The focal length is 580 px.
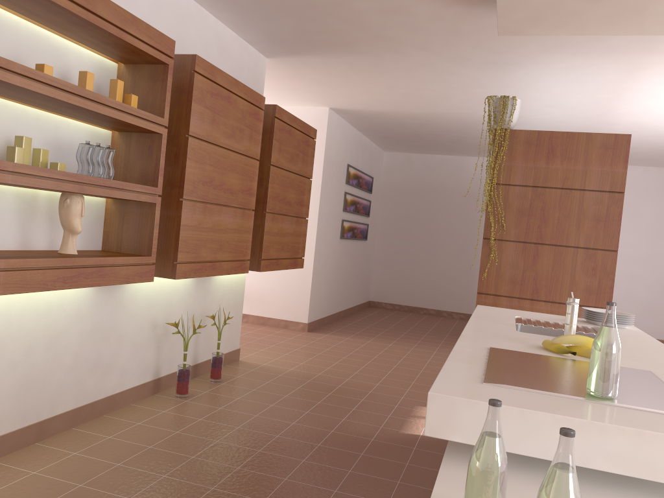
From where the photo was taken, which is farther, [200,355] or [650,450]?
[200,355]

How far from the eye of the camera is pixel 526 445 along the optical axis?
1.24 metres

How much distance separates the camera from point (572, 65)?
13.6 feet

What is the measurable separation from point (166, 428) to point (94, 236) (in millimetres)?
1089

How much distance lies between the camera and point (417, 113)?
6.20 metres

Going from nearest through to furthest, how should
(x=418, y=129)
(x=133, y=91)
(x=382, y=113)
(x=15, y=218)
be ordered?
(x=15, y=218) < (x=133, y=91) < (x=382, y=113) < (x=418, y=129)

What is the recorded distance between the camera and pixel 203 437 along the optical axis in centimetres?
301

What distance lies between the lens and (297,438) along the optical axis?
3.13 meters

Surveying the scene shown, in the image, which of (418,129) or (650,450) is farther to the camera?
(418,129)

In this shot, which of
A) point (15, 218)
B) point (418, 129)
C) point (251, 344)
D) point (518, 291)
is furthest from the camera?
point (418, 129)

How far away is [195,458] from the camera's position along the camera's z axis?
274 cm

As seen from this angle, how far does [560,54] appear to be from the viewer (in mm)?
3931

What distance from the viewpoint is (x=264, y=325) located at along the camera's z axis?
6546mm

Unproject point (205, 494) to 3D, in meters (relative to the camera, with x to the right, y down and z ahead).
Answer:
(-0.53, 1.02, 2.39)

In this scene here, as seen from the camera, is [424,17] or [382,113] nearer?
[424,17]

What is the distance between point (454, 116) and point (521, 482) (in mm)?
5357

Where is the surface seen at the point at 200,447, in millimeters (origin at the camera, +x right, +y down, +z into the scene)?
(-658, 991, 2868)

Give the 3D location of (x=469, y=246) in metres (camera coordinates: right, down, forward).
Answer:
(2.11, -0.03, 8.81)

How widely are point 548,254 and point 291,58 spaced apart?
98.5 inches

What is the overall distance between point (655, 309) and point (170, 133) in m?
7.50

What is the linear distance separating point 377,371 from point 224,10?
3.02 metres

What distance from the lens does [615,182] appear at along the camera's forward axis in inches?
155

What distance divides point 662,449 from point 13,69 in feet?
7.16
